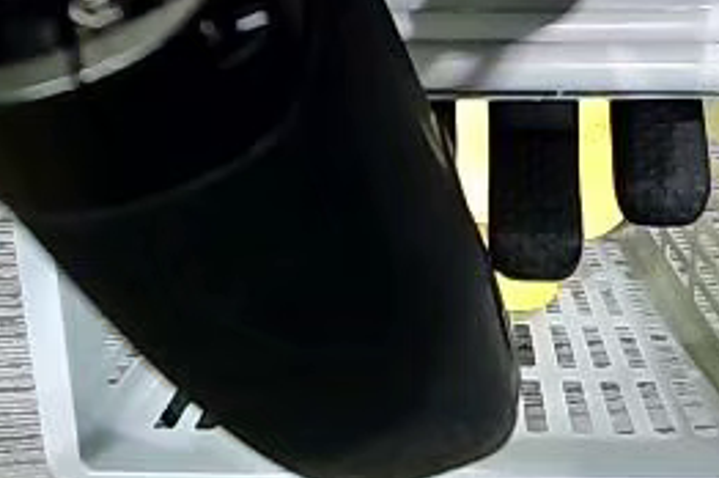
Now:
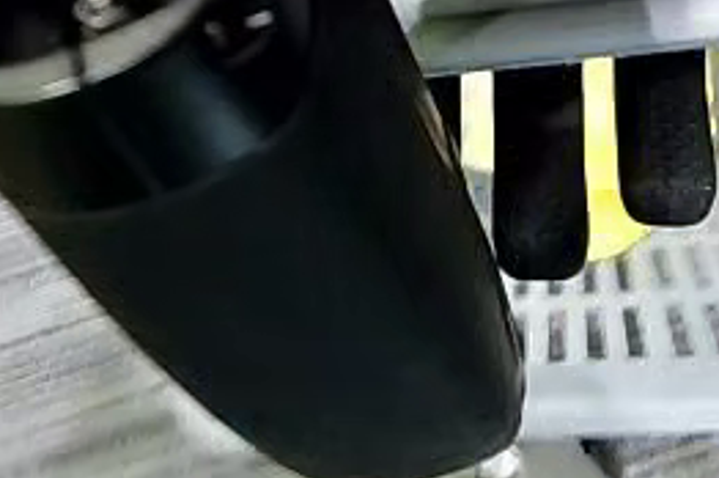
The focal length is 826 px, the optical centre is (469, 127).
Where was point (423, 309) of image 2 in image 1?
on the gripper
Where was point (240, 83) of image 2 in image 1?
on the gripper
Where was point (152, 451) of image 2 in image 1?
out of view
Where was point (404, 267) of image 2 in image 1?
on the gripper
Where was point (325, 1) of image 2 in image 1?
on the gripper
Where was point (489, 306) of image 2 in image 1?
on the gripper
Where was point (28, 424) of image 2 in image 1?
out of view
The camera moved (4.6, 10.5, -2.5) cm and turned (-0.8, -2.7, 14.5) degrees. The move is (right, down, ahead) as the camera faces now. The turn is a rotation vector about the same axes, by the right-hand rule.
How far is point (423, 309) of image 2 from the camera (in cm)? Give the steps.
Same point in image 1: it moves with the camera, so can't triangulate
Depth by eye: about 6.7 cm
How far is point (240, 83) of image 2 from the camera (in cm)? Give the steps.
Same point in image 1: it moves with the camera, so can't triangulate
Depth by eye: about 4.9 cm
